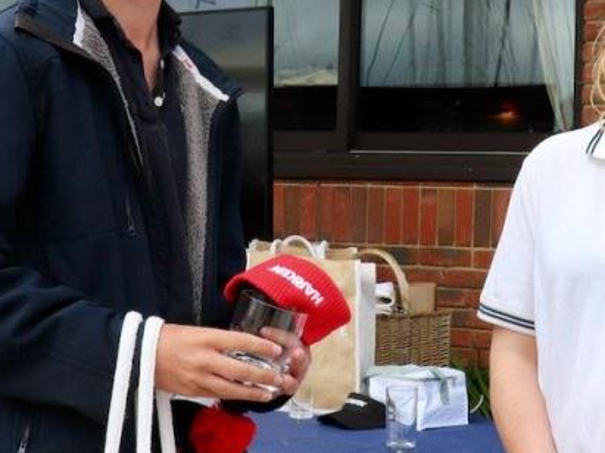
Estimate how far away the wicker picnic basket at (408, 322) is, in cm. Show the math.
Edges: (384, 249), (401, 365)
True size ~ 36.0 cm
Size in the image = sqrt((401 - 384)**2 + (365 - 249)**2) = 117 px
Focal length ~ 1350 px
Depth = focal length * true size / size in the image = 1350 * 36.0 / 117 = 415.4 cm
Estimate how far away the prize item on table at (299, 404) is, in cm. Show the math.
Edges: (296, 391), (312, 418)
True size ~ 8.5 cm
Size in the image = sqrt((312 - 296)**2 + (418 - 391)**2) = 31 px
Depth = focal length * true size / size in the image = 1350 * 8.5 / 31 = 370.2 cm
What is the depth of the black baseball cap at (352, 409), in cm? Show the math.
Edges: (317, 417), (386, 417)
True size ~ 17.5 cm
Size in the image = 386 - 317 = 69 px
Depth = focal length * true size / size in the image = 1350 * 17.5 / 69 = 342.4 cm
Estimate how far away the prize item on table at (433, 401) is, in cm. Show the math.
Edges: (367, 392), (467, 393)
True size ~ 26.0 cm
Size in the image = sqrt((467 - 367)**2 + (393 - 392)**2) = 100 px
Depth = focal length * true size / size in the image = 1350 * 26.0 / 100 = 351.0 cm
